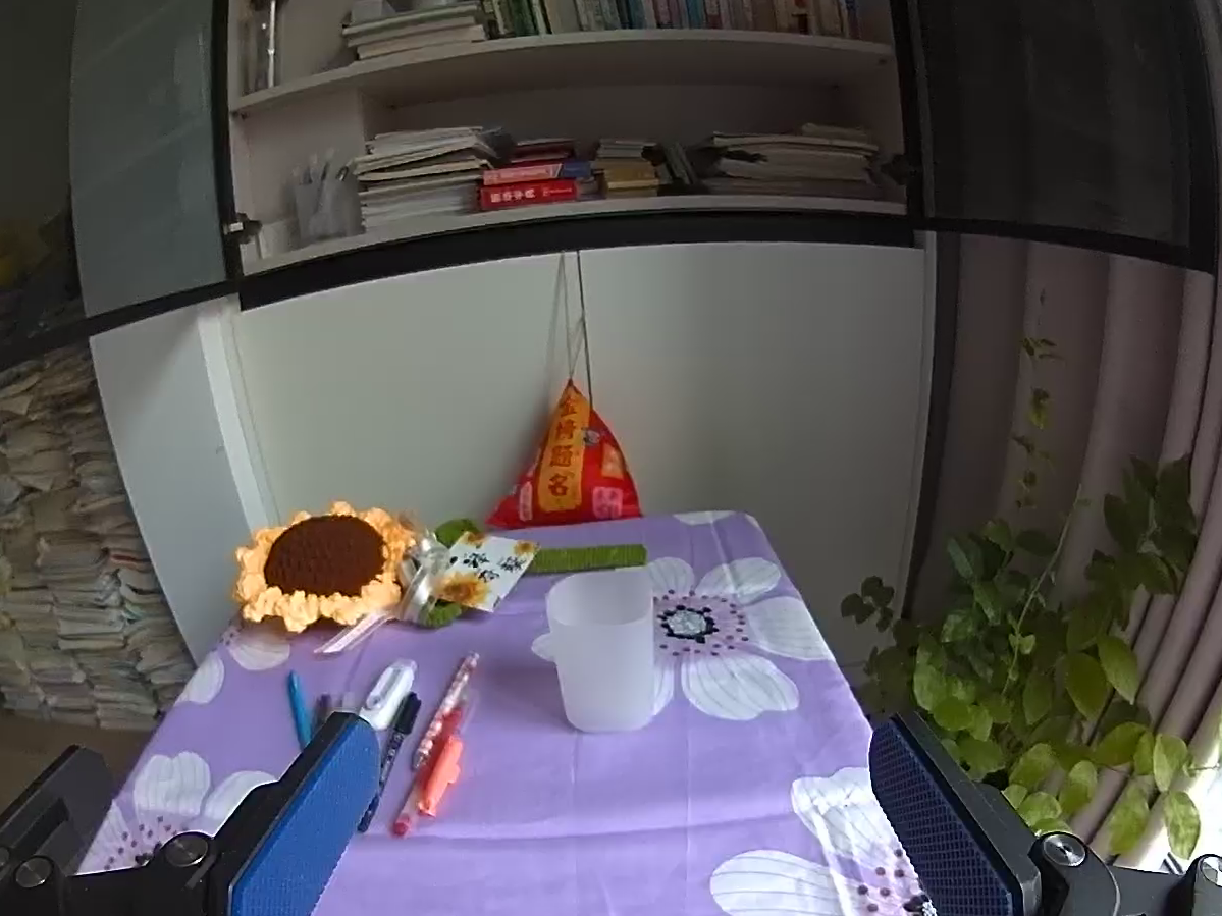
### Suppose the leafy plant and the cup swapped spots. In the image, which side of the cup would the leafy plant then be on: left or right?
Left.

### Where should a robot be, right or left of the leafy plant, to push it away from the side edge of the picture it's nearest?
Right.

